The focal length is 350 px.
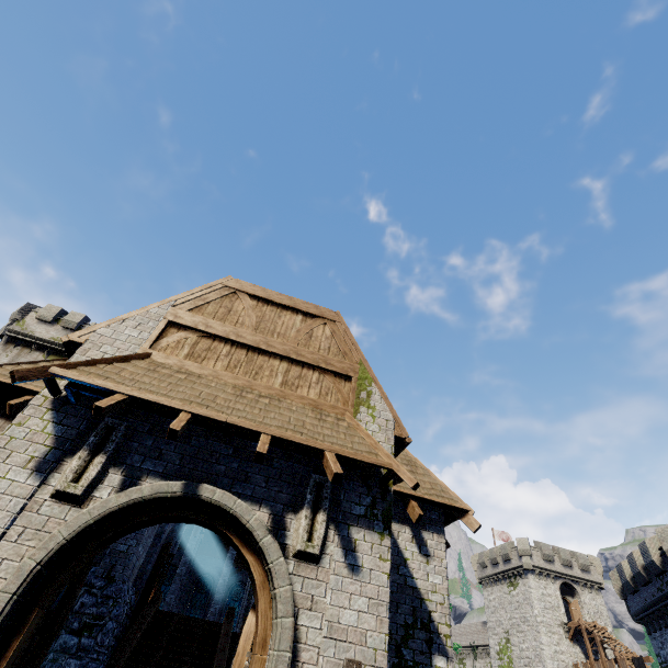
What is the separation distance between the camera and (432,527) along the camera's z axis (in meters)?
9.35

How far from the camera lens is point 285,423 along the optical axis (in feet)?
20.4

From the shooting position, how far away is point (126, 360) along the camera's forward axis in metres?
6.49

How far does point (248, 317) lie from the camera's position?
27.7 ft

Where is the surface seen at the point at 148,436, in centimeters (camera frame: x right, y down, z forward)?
(-316, 175, 596)

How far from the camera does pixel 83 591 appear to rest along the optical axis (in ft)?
33.8

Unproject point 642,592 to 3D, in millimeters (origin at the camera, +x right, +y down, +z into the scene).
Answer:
(21932, 18487, 24734)

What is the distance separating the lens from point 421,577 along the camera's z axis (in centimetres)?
846

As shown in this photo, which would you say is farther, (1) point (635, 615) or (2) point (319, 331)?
(1) point (635, 615)

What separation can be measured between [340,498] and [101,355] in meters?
5.17

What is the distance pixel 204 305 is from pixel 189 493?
4.40 metres

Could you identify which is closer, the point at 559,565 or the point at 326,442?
the point at 326,442

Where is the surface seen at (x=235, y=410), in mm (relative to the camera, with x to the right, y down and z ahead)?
(-1711, 1339, 6060)

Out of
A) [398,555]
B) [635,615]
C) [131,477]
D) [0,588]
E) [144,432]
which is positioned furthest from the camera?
[635,615]

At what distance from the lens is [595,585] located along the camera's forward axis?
1649 inches

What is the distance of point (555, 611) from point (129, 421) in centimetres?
5263

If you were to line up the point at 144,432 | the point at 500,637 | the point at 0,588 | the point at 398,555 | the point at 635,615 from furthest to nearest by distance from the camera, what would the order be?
the point at 500,637 > the point at 635,615 > the point at 398,555 > the point at 144,432 > the point at 0,588

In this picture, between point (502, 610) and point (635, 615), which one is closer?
point (635, 615)

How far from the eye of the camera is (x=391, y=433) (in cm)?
731

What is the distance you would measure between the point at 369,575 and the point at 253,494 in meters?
2.22

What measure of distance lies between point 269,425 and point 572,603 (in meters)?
54.7

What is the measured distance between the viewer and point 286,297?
9.19m

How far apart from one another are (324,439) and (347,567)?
1.97 metres
